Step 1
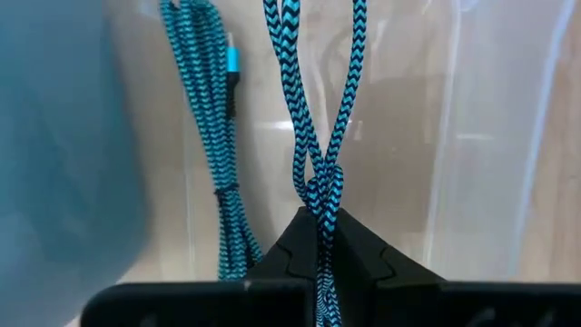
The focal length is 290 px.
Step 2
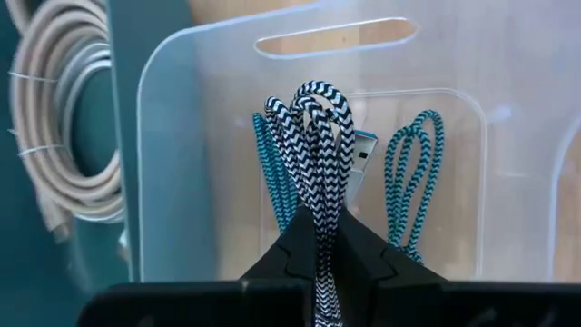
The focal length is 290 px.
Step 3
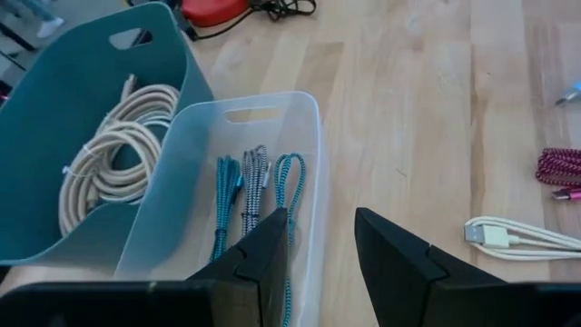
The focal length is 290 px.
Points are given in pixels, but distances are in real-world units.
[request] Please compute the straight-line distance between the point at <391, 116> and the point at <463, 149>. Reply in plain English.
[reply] approx 7.3 cm
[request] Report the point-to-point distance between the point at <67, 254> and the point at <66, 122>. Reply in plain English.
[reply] Roughly 21.7 cm in a straight line.
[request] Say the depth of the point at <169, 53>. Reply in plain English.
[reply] It's about 35.5 cm away.
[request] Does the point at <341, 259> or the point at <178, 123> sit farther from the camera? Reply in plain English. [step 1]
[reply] The point at <178, 123> is the more distant one.
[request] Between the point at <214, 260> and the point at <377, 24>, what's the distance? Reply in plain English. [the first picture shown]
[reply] My estimate is 13.6 cm.
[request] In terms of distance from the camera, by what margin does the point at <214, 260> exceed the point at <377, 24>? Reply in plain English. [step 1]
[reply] by 4.2 cm
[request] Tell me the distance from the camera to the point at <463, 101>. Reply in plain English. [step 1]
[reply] About 11.1 cm from the camera.
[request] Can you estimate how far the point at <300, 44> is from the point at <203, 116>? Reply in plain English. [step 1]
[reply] ~5.1 cm
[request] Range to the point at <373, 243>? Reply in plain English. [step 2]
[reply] Around 7.6 cm.
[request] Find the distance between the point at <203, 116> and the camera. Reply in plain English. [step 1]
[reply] I'd estimate 12.4 cm.
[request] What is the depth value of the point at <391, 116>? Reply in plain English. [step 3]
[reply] Looks like 29.7 cm.
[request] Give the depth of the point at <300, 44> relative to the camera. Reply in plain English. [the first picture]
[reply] I'd estimate 12.5 cm.
